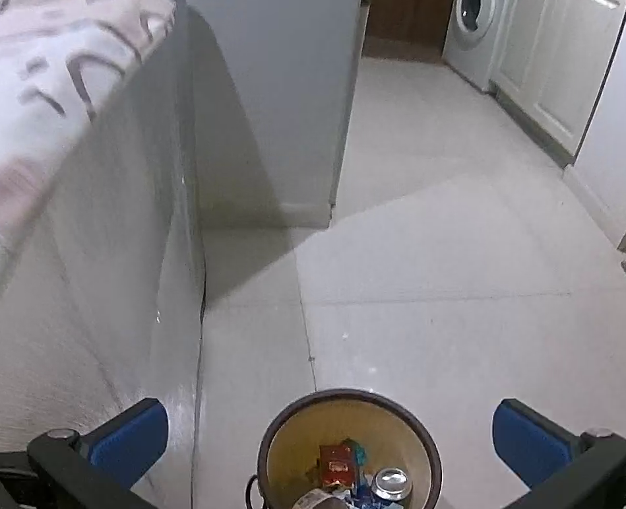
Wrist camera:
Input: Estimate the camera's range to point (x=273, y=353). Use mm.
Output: 1053 millimetres
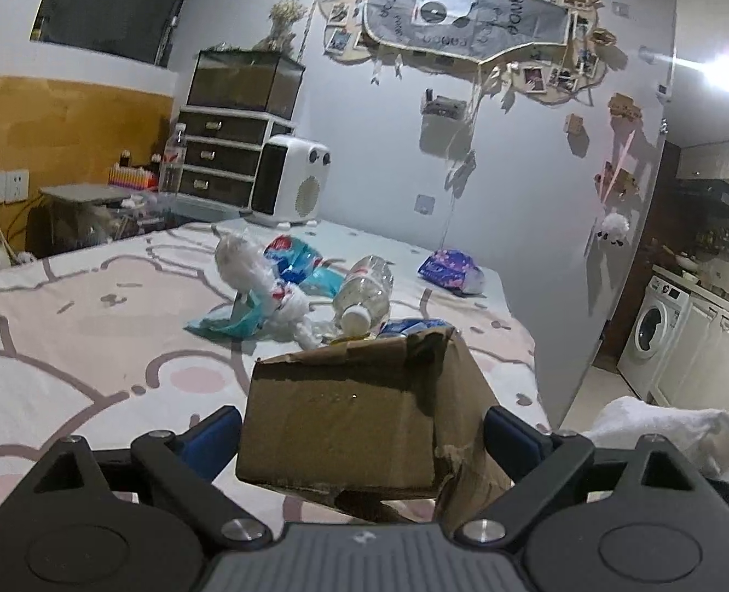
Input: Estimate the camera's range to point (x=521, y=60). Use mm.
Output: 1008 millimetres
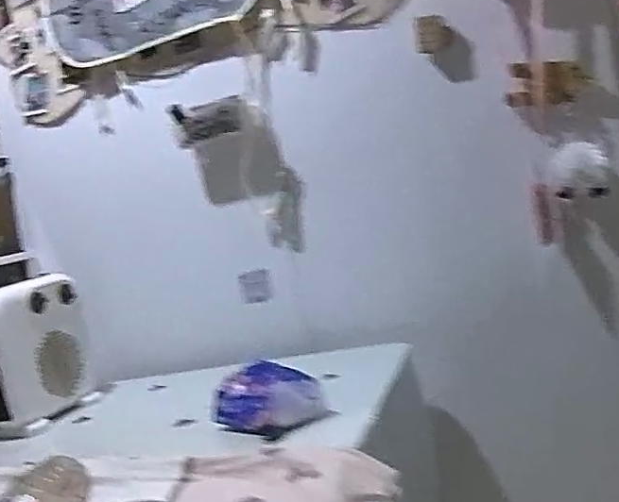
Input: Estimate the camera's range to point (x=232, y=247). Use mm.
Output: 1249 millimetres
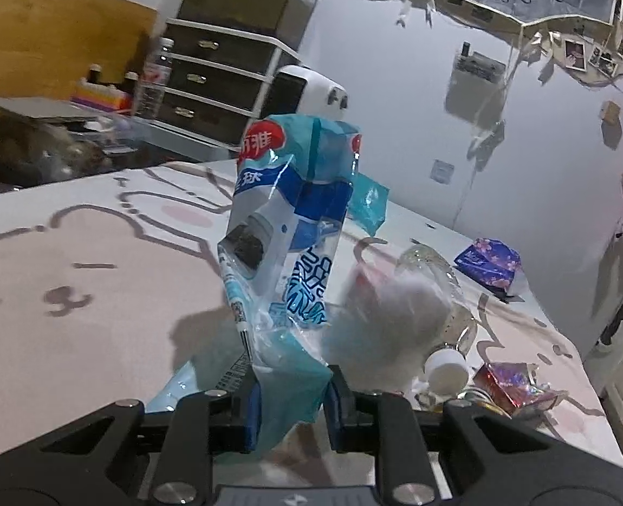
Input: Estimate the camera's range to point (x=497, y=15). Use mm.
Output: 850 millimetres
